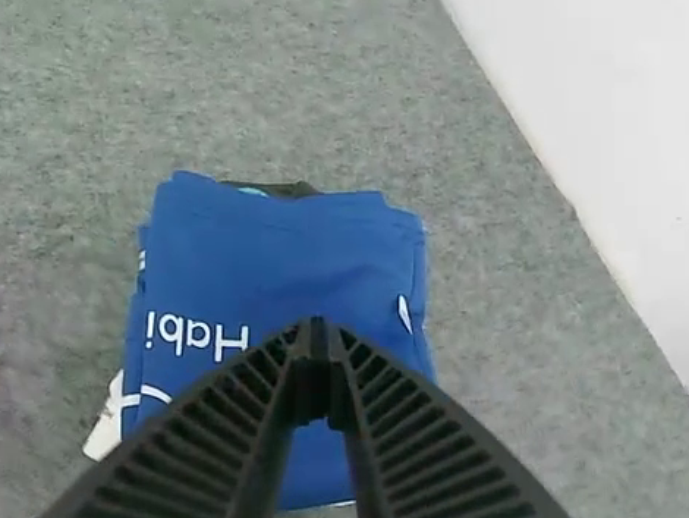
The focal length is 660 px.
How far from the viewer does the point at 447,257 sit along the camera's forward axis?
49.3 centimetres

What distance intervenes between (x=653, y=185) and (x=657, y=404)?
0.548 feet

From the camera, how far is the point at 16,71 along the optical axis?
443 millimetres

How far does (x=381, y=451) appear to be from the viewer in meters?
0.098

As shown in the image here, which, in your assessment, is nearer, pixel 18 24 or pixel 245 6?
pixel 18 24

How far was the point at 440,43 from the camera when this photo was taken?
0.625 meters

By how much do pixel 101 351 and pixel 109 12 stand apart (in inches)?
10.70

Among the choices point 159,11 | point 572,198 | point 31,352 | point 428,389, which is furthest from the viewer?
point 572,198

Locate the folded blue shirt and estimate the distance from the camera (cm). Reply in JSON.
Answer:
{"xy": [276, 273], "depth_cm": 36.2}

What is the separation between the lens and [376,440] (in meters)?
0.099

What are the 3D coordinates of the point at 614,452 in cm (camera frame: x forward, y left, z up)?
(45.9, -18.7, -13.4)

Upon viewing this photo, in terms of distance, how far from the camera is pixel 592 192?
557mm

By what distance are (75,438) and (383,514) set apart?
0.984 ft

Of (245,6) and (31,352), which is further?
(245,6)

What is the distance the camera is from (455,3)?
655 mm

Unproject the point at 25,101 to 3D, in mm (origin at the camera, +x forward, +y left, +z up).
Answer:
(433, 206, 102)

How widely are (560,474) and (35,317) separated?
0.334 metres

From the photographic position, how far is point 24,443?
0.335m
